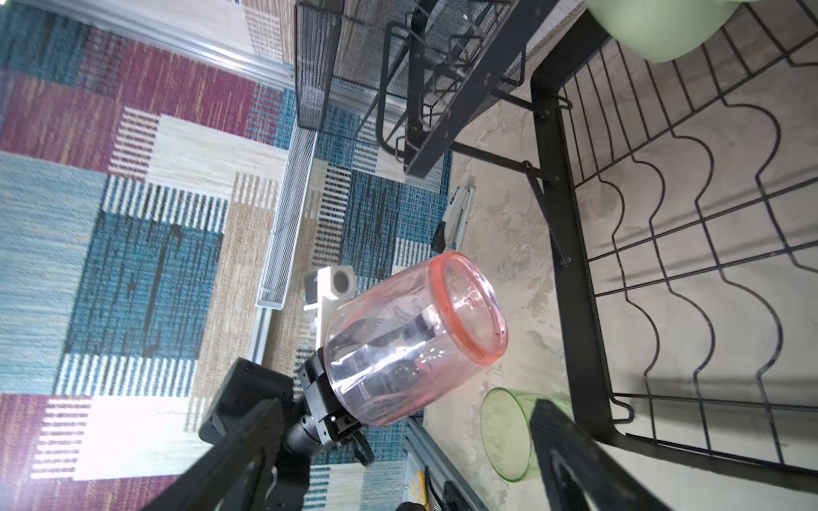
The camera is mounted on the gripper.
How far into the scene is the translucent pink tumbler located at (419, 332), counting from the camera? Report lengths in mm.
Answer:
153 millimeters.
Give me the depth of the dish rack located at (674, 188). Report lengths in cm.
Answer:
26.9 centimeters.
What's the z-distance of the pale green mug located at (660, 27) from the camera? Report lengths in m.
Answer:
0.249 meters.
